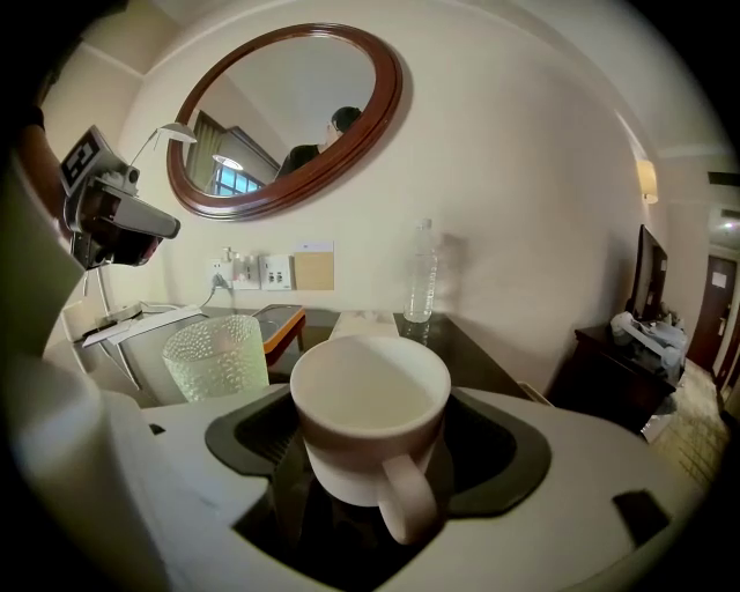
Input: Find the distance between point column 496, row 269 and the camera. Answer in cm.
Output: 42 cm
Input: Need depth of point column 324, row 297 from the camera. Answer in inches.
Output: 17 in
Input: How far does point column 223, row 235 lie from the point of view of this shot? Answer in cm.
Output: 38 cm
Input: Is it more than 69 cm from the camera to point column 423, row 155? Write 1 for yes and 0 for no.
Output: 0
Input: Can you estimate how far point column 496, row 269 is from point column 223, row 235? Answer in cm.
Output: 76 cm
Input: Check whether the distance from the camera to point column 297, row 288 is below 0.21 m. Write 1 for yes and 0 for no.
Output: 0
